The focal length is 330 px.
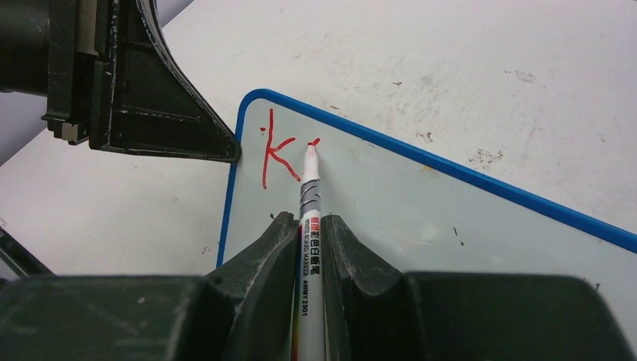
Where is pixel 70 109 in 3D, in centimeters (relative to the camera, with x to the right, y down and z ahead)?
(-12.8, -3.7, 16.8)

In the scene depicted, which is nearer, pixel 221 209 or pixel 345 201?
pixel 345 201

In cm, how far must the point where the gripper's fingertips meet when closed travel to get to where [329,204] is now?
5.2

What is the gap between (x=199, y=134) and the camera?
0.707 feet

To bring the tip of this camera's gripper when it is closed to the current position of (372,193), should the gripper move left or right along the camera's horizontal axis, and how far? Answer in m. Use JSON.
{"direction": "right", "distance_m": 0.035}

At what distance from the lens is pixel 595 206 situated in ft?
1.036

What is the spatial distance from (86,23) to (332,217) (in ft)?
0.523

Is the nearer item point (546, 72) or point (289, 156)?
point (289, 156)

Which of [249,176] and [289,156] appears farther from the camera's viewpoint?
[249,176]

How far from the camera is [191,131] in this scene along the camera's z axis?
0.212 m

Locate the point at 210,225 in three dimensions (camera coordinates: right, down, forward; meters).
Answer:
(-0.119, 0.051, 0.369)

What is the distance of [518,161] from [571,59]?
18.5 centimetres

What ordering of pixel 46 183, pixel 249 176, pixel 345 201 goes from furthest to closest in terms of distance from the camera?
pixel 46 183, pixel 249 176, pixel 345 201

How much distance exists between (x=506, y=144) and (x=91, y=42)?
0.388 meters

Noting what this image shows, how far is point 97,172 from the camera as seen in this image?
1.429 ft

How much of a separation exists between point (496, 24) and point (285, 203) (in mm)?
449

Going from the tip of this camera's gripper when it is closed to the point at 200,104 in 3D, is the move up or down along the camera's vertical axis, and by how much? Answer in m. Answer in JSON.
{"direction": "up", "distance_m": 0.067}

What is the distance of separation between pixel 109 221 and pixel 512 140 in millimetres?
484

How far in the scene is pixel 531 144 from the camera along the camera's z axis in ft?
1.188

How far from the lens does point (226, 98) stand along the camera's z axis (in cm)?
47.1

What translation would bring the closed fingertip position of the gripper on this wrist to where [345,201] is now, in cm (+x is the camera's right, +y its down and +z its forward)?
(2.1, -0.6, 4.4)

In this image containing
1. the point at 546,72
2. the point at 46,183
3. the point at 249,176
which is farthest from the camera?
the point at 46,183

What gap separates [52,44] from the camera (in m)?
0.160

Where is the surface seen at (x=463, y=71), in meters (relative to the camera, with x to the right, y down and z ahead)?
(0.197, -0.144, 0.431)

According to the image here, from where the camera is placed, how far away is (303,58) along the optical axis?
1.618 feet

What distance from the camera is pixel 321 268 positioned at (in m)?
0.123
